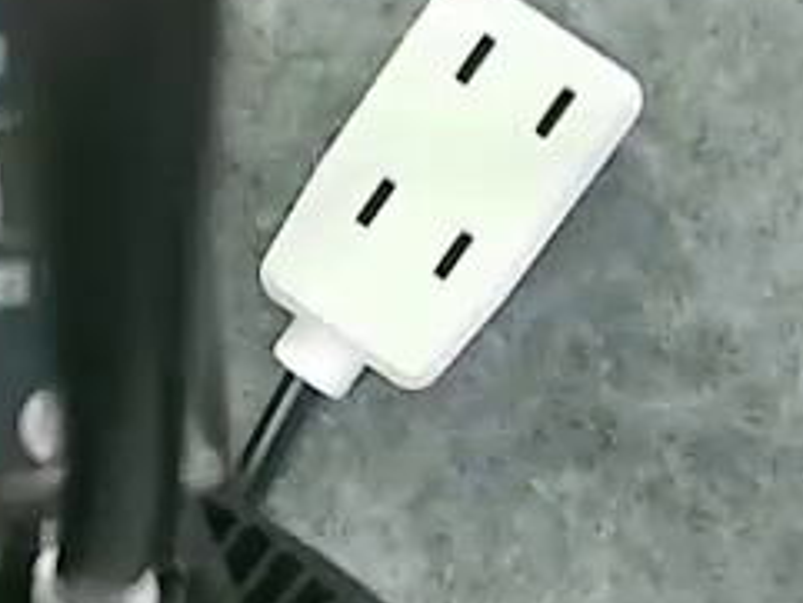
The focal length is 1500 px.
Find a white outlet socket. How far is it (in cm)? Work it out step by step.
Position in the image: (444, 178)
Edge pixels: (307, 381), (556, 27)
Apparent size = √((556 - 307)² + (381 - 27)²) = 433 px
True size ≈ 5.6 cm
Depth = focal length · true size / apparent size = 1500 · 5.6 / 433 = 19.4 cm
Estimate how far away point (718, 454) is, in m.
0.209
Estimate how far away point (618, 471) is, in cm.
21.0
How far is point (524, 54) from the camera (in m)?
0.194
